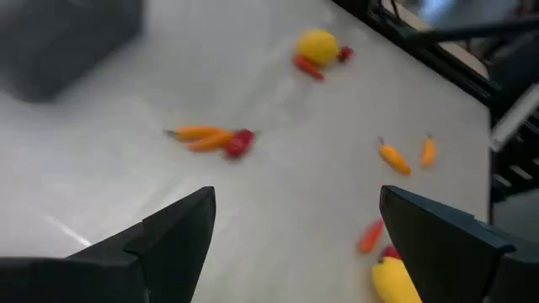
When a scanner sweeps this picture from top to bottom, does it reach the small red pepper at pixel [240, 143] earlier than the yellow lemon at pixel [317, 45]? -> no
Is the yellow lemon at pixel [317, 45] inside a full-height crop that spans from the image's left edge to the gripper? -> no
